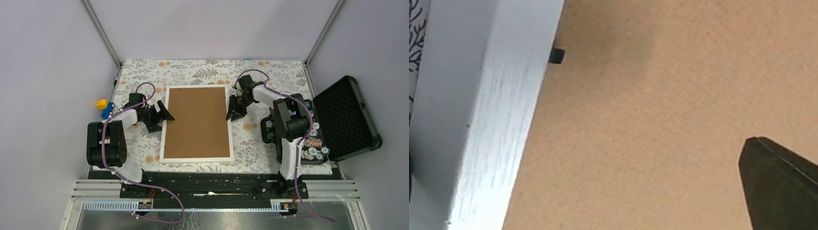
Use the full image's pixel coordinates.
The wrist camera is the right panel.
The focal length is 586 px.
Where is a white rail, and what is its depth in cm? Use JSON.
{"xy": [493, 10], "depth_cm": 11.8}
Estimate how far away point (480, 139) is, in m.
0.13
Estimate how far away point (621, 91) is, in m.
0.17
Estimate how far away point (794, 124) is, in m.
0.26
